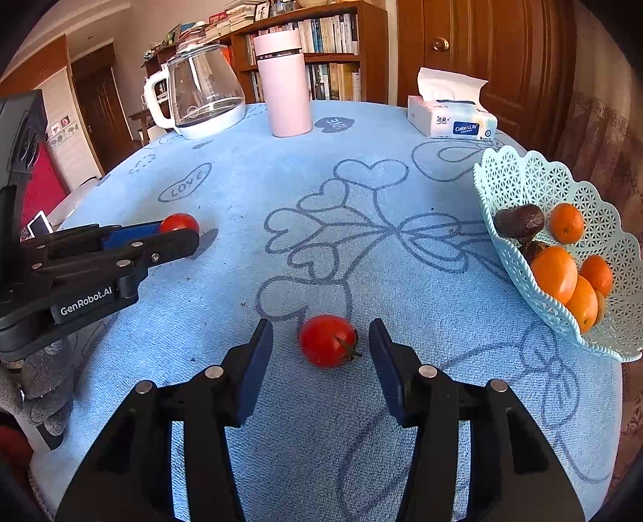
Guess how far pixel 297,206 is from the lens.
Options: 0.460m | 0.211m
0.211m

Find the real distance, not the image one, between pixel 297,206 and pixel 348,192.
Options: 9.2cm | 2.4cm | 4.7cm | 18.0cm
4.7cm

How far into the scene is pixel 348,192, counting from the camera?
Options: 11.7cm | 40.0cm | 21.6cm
21.6cm

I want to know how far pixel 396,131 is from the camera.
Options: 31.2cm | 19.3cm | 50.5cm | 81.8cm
31.2cm

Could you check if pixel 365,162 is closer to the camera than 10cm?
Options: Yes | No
No

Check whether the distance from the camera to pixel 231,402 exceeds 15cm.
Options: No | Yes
No

